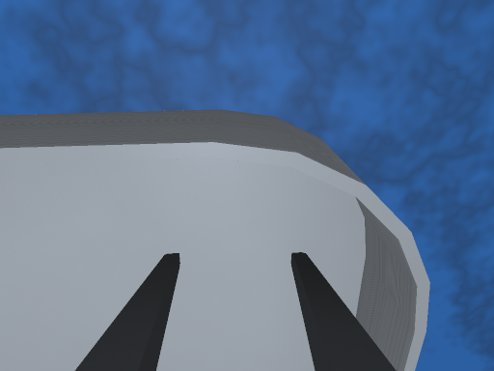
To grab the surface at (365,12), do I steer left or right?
From the hand's current position, the surface at (365,12) is to the right.

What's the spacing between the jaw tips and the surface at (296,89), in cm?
The separation between the fingertips and the surface at (296,89) measures 5.5 centimetres.

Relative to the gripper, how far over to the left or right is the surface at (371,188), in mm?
Centering the tool tip on the surface at (371,188) calls for a sideways translation of 45 millimetres to the right.

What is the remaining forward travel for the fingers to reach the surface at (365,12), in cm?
Ignoring sideways offset, the surface at (365,12) is ahead of the fingertips along the tool axis by 0.8 centimetres.

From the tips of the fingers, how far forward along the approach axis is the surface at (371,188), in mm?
The approach depth from the fingertips to the surface at (371,188) is about 8 millimetres.

